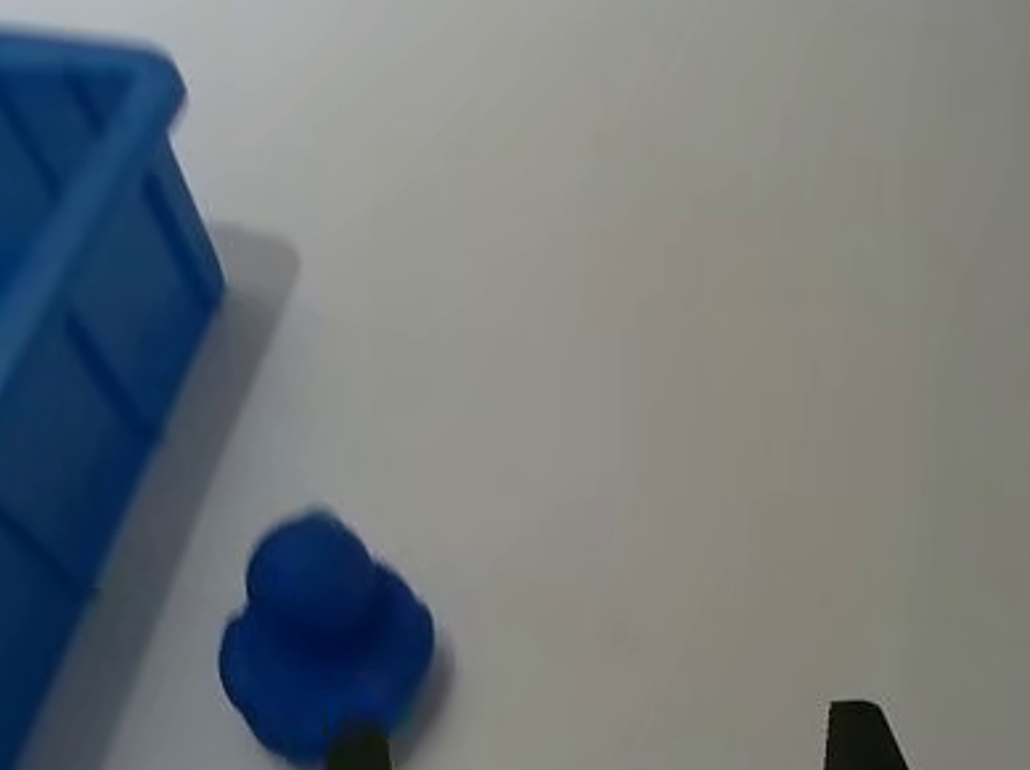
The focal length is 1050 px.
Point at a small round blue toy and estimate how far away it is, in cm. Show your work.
Pixel: (327, 652)
Edge pixels: (247, 575), (395, 723)
Size in the image = √((395 - 247)² + (723 - 575)²) = 209 px
Actual size ≈ 4.5 cm
Distance = focal length · actual size / size in the image = 1050 · 4.5 / 209 = 22.6 cm
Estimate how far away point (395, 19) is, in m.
0.39
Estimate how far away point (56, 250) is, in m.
0.23
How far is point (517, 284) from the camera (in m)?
0.32
